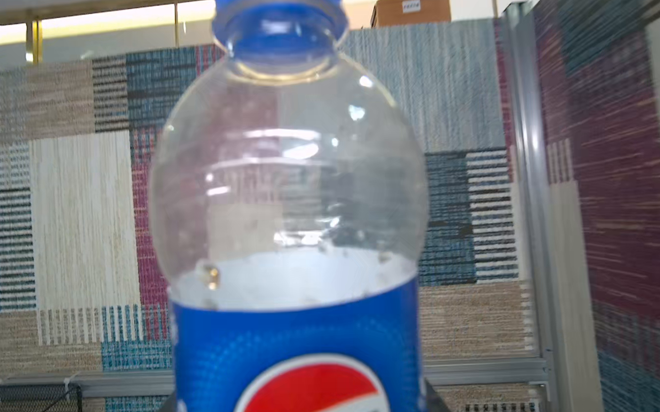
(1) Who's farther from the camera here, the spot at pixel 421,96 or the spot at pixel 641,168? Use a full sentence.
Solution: From the camera's viewpoint, the farther of the spot at pixel 421,96 and the spot at pixel 641,168 is the spot at pixel 421,96.
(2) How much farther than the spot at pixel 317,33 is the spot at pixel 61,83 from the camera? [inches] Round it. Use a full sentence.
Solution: The distance from the camera to the spot at pixel 61,83 minus the distance to the spot at pixel 317,33 comes out to 19 inches.
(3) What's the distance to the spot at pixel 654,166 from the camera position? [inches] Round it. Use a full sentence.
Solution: Looking through the camera, the spot at pixel 654,166 is about 15 inches away.
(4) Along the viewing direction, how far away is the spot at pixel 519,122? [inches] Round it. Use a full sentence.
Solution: Looking through the camera, the spot at pixel 519,122 is about 23 inches away.
